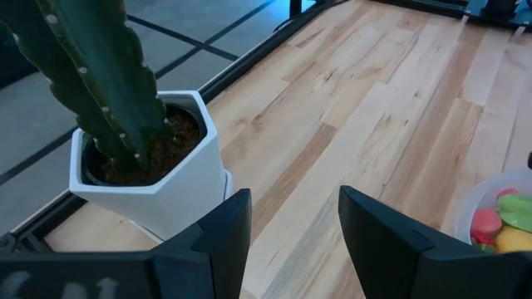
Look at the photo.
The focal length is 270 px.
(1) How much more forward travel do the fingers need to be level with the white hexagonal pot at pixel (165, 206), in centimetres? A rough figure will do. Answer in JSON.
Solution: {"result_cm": 11}
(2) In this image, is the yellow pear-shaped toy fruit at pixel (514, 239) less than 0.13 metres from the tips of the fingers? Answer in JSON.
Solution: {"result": false}
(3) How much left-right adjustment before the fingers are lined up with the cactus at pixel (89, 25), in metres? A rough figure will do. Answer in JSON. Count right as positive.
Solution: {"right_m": -0.12}
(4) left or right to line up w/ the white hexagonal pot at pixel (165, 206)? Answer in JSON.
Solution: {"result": "left"}
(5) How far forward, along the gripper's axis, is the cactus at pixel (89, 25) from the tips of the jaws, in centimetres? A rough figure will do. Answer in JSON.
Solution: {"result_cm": 8}
